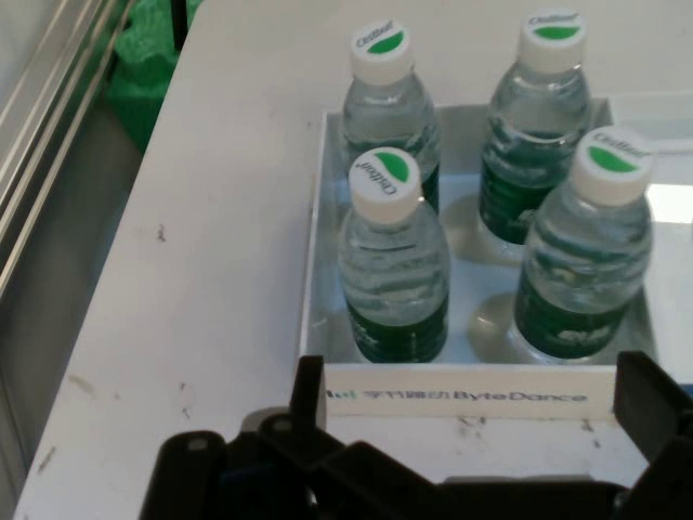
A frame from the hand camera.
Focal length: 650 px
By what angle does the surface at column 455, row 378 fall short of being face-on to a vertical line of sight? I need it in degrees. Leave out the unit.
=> 89
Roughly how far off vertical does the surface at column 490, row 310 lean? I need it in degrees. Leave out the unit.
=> 89
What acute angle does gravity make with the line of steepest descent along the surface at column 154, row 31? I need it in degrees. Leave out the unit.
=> 86
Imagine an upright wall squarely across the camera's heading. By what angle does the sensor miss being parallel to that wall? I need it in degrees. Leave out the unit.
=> 58
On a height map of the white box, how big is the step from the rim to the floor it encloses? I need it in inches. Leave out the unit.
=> 3.1
